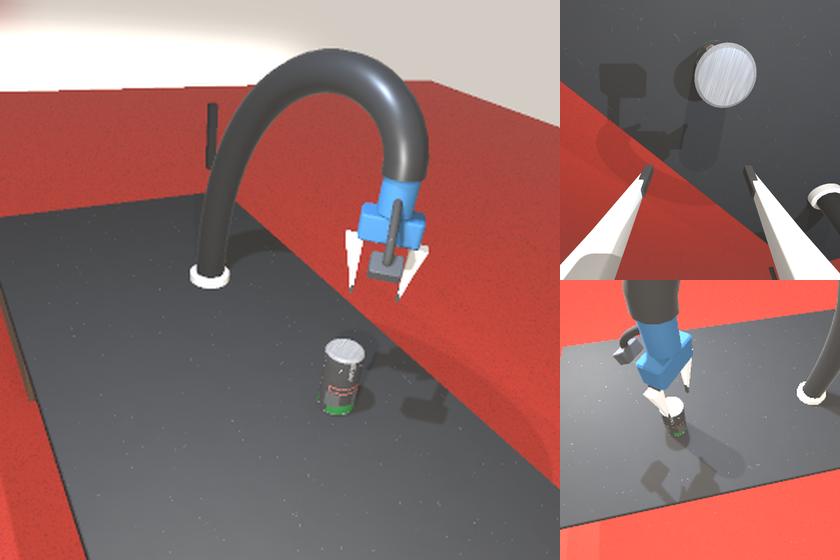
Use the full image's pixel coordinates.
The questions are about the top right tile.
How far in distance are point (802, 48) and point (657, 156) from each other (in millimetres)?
342

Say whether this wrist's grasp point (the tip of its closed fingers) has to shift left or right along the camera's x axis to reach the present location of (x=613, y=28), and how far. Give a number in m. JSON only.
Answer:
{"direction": "left", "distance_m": 0.129}

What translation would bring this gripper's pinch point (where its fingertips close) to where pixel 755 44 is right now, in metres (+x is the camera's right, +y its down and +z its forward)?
(0.090, -0.175, 0.131)

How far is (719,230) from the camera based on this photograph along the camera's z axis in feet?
5.488

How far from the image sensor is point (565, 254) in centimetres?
186.9

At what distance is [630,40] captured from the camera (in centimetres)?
25.4

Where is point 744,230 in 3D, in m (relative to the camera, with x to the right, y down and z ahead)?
(0.461, 0.934, 1.683)

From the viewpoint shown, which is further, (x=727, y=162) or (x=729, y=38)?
(x=727, y=162)

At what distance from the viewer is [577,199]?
53.71 inches

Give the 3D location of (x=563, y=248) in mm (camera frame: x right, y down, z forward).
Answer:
(-1506, 1198, 1800)

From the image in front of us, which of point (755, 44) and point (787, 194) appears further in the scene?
point (787, 194)

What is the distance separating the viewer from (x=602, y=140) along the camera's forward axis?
1.060m

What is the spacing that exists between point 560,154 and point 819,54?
144.2 cm

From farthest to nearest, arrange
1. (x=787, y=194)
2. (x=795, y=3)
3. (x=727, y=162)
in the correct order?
(x=787, y=194), (x=727, y=162), (x=795, y=3)

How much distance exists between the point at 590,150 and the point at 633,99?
3.337 feet

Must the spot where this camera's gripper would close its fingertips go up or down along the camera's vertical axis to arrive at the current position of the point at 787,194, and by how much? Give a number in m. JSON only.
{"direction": "down", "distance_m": 0.130}

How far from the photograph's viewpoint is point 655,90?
29.6 cm

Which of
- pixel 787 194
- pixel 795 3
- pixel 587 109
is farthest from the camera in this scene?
pixel 587 109

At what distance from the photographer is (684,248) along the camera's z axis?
1854 mm

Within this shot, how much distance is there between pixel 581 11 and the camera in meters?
0.234

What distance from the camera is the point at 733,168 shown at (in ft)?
1.318

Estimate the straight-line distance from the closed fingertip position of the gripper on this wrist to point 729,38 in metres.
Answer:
0.226

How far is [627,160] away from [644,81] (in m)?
0.990

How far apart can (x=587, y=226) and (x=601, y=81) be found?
72.74 inches

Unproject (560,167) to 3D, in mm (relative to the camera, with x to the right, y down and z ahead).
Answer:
(-1002, 200, 1177)

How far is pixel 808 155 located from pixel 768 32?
283 millimetres
